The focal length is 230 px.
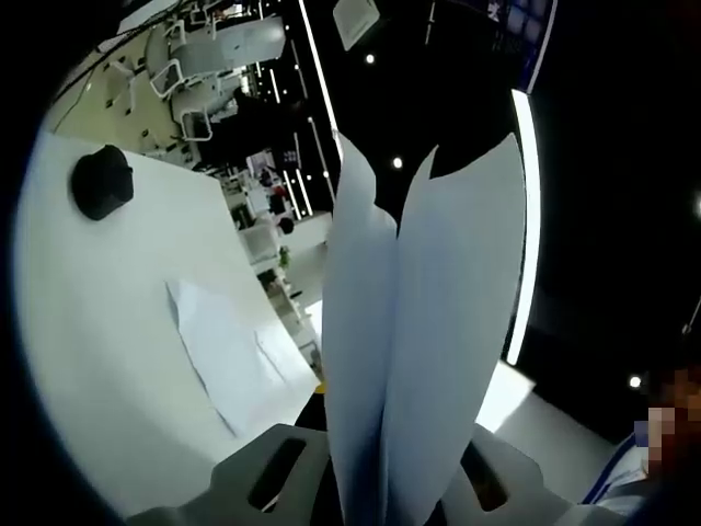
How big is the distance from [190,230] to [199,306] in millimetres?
160

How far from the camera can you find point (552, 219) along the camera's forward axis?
5.299ft

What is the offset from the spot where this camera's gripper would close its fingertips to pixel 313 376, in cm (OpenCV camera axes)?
(-33.8, 60.8, 108.7)

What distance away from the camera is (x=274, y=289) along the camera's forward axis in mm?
3577

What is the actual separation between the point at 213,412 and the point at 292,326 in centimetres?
336.7

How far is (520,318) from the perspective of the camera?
189.6 cm

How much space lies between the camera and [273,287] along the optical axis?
3.629 metres

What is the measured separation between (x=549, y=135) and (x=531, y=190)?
634 mm

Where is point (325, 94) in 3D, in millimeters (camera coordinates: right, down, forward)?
(-832, -3056, 3292)

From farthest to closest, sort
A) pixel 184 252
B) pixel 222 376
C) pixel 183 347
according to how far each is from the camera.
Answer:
pixel 184 252, pixel 222 376, pixel 183 347

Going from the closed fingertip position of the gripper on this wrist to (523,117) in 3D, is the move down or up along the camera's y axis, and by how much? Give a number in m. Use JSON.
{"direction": "up", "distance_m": 1.072}

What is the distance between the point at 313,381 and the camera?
110.0 centimetres

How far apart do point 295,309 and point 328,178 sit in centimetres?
323.8

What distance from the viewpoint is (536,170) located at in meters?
1.242

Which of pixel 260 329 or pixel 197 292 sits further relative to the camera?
pixel 260 329

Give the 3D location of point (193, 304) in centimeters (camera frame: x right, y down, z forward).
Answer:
(-25.0, 5.6, 24.8)

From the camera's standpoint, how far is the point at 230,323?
1.220 feet

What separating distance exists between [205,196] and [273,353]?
1.633 ft

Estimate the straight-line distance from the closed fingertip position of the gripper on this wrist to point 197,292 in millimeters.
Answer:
309

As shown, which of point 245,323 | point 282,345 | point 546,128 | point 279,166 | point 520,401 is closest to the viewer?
point 245,323

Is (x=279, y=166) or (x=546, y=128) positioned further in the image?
(x=279, y=166)

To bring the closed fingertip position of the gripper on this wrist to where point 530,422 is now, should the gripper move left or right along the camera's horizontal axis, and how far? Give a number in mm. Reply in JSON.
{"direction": "right", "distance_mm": 1731}

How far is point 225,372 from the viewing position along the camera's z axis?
9.77 inches

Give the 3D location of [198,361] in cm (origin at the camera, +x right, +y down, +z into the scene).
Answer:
(-20.2, 11.3, 19.5)

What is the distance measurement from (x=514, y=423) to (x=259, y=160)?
4.393 m

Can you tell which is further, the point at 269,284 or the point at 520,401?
the point at 269,284

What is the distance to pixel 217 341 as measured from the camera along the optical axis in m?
0.277
